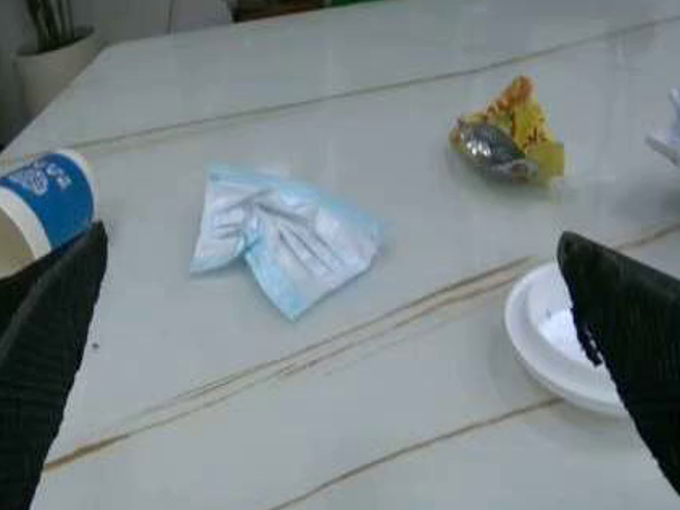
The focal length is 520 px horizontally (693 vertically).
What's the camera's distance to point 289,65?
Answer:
roughly 69.4 cm
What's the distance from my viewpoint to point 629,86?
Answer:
roughly 54.3 cm
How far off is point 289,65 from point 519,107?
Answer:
roughly 34.0 cm
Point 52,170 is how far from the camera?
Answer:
roughly 38.5 cm
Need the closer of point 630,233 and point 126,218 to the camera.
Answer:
point 630,233
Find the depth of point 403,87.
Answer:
roughly 59.8 cm
